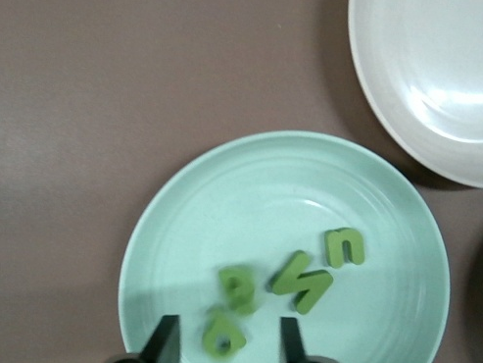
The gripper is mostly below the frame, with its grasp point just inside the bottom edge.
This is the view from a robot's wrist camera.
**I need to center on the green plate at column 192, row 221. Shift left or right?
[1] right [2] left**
2

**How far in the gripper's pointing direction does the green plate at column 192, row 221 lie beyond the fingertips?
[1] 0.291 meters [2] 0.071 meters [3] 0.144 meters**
2

